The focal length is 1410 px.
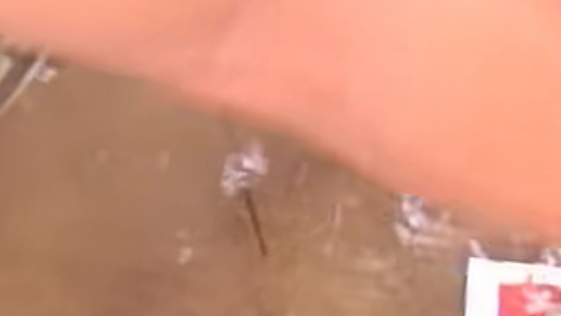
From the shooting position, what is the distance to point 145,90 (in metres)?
0.622

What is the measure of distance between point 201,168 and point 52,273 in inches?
3.03

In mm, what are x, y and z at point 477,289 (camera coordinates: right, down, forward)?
(82, 55, 583)

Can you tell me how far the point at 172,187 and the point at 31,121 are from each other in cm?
7.1

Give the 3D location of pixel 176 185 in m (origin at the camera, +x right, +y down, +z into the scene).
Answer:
(-0.044, 0.012, 0.610)

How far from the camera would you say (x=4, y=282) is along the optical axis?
0.611m

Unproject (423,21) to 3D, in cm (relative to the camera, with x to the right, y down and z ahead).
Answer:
(3.1, -3.0, 30.6)

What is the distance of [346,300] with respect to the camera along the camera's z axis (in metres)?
0.593

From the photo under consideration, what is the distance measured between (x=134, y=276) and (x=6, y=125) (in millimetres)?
89

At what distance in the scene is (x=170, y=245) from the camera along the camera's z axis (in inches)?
23.86

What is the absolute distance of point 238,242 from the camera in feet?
1.981

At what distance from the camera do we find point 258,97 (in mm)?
319

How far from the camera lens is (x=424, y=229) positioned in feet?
1.940

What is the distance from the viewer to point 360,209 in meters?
0.597

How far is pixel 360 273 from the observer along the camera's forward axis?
0.593 m
